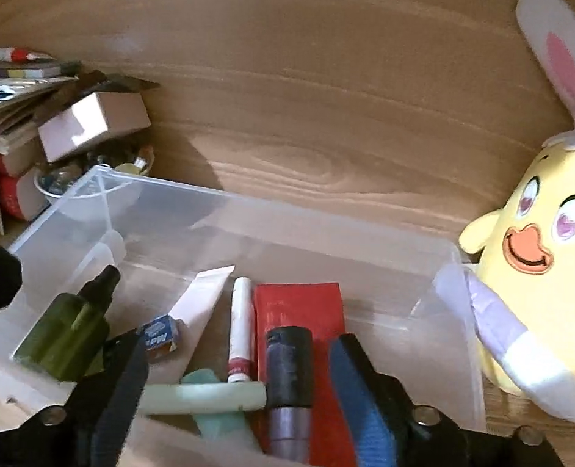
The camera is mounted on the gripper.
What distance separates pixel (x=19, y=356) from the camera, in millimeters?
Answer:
Looks like 158 millimeters.
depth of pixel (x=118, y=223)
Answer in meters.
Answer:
Estimated at 0.27 meters.
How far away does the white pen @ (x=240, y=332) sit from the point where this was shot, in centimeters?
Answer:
The camera is 23 centimeters from the white pen @ (x=240, y=332).
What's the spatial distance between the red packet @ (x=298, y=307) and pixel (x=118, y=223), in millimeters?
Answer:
They're about 151 millimeters apart.
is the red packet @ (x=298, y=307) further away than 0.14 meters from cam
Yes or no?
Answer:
Yes.
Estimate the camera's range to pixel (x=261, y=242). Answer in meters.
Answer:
About 0.25 meters from the camera.
